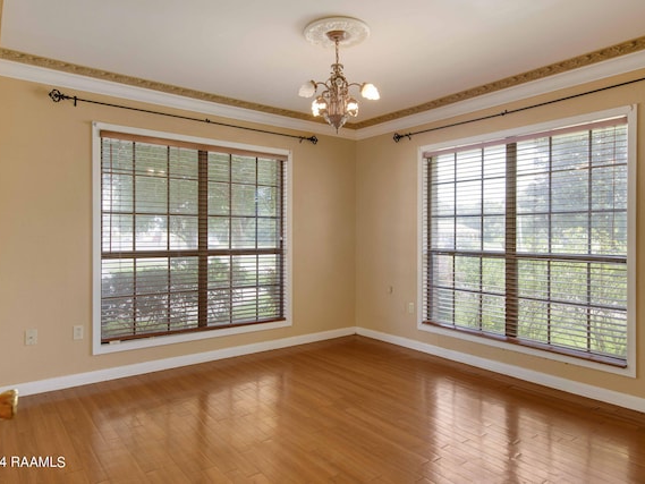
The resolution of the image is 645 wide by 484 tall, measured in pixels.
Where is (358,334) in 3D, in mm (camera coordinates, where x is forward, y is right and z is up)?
(5717, 476, -1216)

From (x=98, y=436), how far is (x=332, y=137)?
406 centimetres

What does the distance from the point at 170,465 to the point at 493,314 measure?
3.13 m

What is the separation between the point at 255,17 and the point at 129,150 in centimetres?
195

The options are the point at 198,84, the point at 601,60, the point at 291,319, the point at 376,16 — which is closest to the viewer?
the point at 376,16

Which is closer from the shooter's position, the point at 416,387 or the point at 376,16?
the point at 376,16

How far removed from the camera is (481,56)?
335cm

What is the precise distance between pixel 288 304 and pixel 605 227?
3.26m

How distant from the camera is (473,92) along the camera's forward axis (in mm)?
4190

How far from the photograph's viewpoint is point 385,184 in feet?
17.6

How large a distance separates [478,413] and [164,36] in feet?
11.6

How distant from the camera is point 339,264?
5642 millimetres

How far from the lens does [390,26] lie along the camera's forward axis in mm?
2868

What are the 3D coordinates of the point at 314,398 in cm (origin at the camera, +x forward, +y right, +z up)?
(355, -6, -127)

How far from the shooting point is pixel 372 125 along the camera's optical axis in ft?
17.8

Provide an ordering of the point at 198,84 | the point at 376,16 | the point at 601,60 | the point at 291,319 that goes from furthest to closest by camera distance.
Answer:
the point at 291,319 > the point at 198,84 > the point at 601,60 > the point at 376,16

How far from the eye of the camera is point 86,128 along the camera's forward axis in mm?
3827

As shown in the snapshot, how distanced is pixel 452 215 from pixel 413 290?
0.98 metres

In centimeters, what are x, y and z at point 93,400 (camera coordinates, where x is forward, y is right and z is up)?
(347, -181, -125)

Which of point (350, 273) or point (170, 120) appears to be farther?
point (350, 273)

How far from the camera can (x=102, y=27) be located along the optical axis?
293cm

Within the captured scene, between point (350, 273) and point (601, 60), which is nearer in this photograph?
point (601, 60)

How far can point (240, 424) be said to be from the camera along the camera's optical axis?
3058 mm
